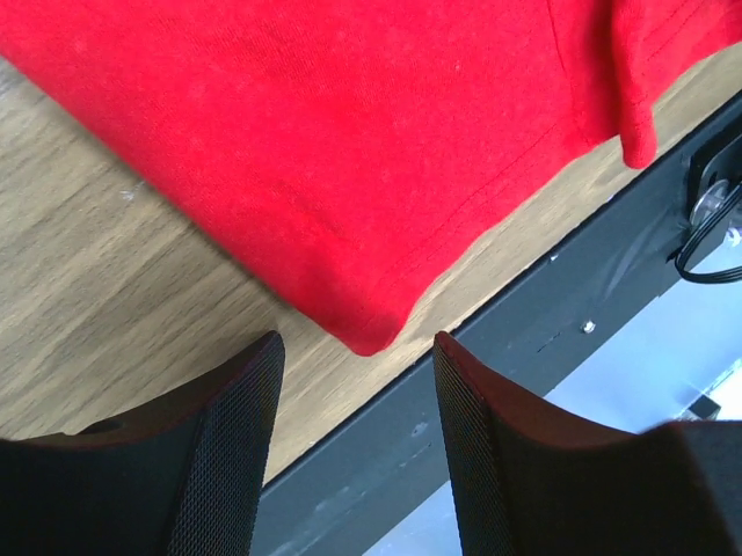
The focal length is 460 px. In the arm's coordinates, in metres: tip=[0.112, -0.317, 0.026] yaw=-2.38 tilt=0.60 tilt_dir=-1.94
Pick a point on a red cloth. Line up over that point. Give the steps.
Red cloth: at (343, 139)
Spot straight below the gripper: (342, 326)
Error right in the picture: about 0.006 m
Error up in the picture: about 0.062 m
Picture right, in the arm's axes = (cos(yaw), sin(yaw)) = (cos(-2.38), sin(-2.38)) = (-0.724, -0.690)
Picture up, in the arm's axes = (-sin(yaw), cos(yaw)) = (0.690, -0.724)
Move = error right * picture right + error up * picture up = 0.006 * (-0.724, -0.690) + 0.062 * (0.690, -0.724) = (0.038, -0.049) m
Goal = tip + move = (0.112, -0.317) + (0.038, -0.049) = (0.150, -0.366) m
Length of the move = sqrt(0.038^2 + (-0.049)^2) = 0.062 m
Lined up already (within 0.02 m)? 0.062 >= 0.02, so no
